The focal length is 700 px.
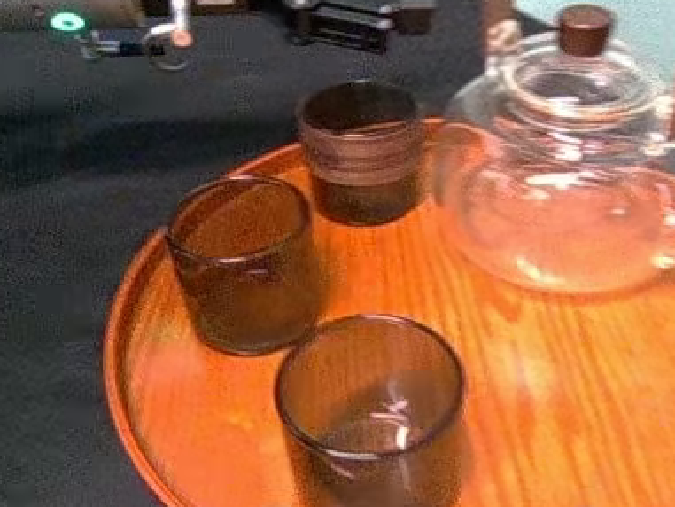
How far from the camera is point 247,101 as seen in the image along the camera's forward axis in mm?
559

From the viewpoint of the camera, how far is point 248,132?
20.45 inches

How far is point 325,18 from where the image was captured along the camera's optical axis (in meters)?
0.367

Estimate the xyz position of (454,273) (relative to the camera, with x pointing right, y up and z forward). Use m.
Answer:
(0.062, -0.011, 0.368)

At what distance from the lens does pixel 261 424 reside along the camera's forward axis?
0.983 feet

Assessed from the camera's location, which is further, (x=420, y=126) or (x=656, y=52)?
(x=656, y=52)

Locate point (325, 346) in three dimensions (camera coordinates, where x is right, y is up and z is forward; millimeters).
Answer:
(-4, -35, 260)

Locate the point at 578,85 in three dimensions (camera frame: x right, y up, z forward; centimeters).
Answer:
(11.1, 7.7, 32.1)

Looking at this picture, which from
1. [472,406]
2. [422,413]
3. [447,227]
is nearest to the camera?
[422,413]

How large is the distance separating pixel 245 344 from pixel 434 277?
10.6cm

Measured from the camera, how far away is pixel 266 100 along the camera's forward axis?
55.7 cm

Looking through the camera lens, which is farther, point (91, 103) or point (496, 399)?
point (91, 103)

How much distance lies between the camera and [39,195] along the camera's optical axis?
1.548ft

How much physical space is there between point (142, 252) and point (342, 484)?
20.8cm

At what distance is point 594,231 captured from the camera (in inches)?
12.31

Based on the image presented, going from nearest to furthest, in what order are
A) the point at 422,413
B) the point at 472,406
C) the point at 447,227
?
the point at 422,413, the point at 472,406, the point at 447,227

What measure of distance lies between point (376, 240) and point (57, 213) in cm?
20.3

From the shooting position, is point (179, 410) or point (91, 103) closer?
point (179, 410)

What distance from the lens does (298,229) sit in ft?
1.129

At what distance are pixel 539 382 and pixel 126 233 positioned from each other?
0.850 feet

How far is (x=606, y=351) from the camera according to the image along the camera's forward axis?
1.023 ft

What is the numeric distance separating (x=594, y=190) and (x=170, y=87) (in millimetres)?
388

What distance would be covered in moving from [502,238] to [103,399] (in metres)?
0.201
